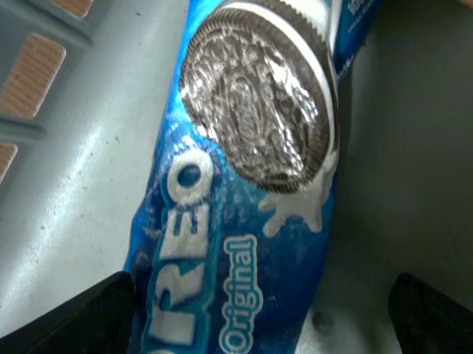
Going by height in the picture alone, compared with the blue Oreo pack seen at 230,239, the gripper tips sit lower.
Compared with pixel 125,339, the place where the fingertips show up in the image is higher.
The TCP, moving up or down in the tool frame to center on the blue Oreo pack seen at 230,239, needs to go 0.021 metres up.
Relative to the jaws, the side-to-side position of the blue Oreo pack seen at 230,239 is 0.007 metres left.
